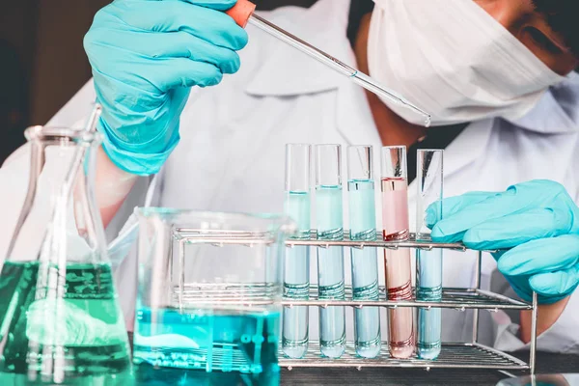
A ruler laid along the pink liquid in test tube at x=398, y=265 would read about 12.4 cm.
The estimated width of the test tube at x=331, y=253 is 1.7 cm.
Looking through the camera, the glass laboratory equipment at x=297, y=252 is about 66.0 cm away.
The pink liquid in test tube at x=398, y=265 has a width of 1.6 cm.
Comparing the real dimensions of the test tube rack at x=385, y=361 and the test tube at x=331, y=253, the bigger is the test tube rack.
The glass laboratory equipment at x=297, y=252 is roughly 1.5 cm across.
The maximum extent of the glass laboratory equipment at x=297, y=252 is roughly 14.7 cm.
